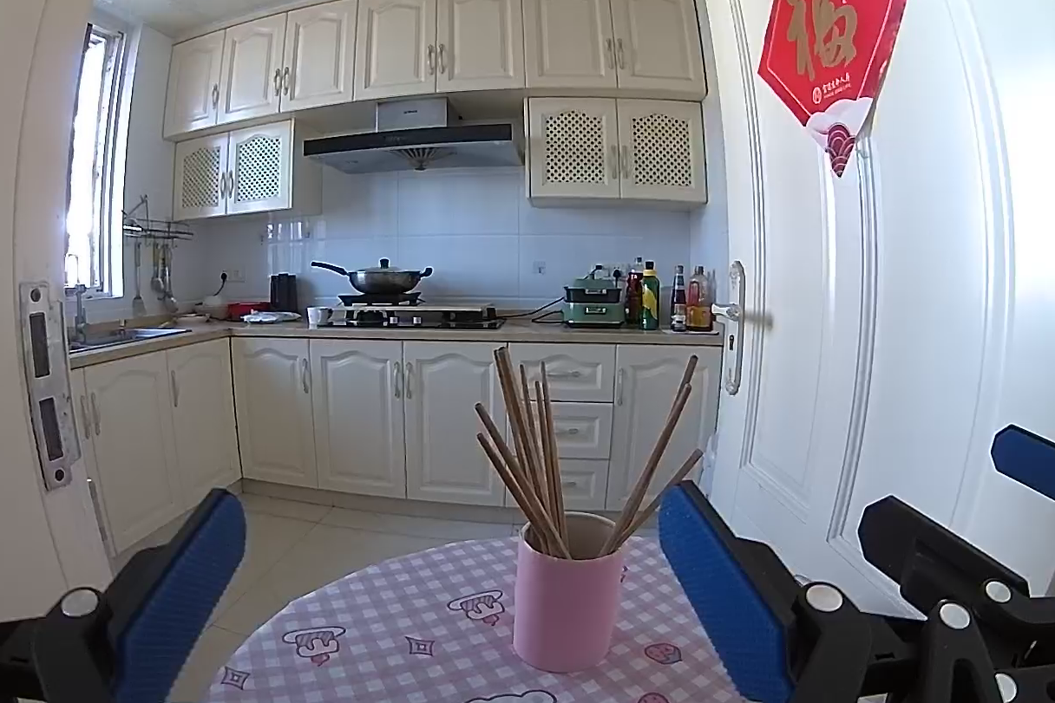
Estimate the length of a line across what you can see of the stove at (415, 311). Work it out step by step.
True size ≈ 71.0 cm
Edges: (332, 311), (495, 311)
Size in the image = 495 - 332 = 163 px
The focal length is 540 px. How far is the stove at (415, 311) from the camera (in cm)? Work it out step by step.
Distance from the camera = focal length × true size / size in the image = 540 × 71.0 / 163 = 235.2 cm
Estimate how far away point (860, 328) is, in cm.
53.3
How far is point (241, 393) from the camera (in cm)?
225.5
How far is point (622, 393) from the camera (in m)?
1.922
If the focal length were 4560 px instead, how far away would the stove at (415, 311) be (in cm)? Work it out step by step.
Distance from the camera = focal length × true size / size in the image = 4560 × 71.0 / 163 = 1986.3 cm
